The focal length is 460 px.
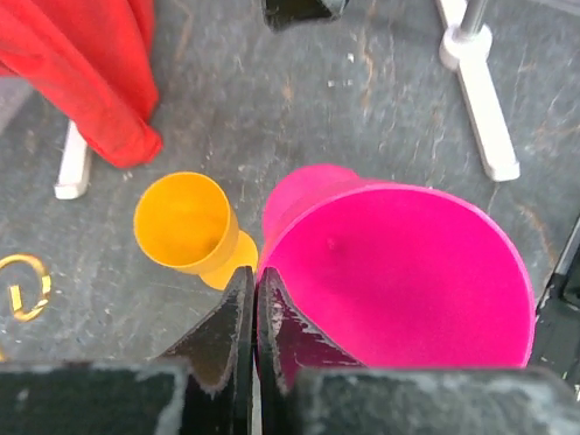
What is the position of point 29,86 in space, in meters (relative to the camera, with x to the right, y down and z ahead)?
(-0.374, -0.188, 0.628)

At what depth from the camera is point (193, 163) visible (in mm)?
575

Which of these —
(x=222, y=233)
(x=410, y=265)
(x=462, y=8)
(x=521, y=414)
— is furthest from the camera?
(x=462, y=8)

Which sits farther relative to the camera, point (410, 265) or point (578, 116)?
point (578, 116)

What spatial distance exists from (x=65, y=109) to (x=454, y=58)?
451 mm

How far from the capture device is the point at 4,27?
0.315m

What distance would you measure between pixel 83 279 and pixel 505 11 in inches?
25.19

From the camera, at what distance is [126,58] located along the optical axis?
0.508 metres

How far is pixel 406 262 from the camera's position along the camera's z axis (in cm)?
18.5

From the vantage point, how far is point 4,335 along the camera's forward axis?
52.7 centimetres

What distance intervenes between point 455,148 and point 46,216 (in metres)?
0.520

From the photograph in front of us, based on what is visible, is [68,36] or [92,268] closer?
[68,36]

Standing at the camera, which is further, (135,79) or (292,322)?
(135,79)

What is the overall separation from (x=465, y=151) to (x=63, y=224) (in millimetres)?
505

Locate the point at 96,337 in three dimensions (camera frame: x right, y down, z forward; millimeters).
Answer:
(-226, 140, 518)

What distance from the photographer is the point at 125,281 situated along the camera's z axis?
53.5 centimetres

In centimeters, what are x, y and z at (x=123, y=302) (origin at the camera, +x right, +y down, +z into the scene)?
(-19.7, 10.1, 52.8)

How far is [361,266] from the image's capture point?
203 millimetres

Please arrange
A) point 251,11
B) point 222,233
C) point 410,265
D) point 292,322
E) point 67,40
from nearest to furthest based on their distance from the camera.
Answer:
point 292,322 < point 410,265 < point 67,40 < point 222,233 < point 251,11

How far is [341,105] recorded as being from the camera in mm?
583

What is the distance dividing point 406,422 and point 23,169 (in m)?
0.677

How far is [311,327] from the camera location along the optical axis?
9.3 cm

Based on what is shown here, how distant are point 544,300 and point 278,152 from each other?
338mm
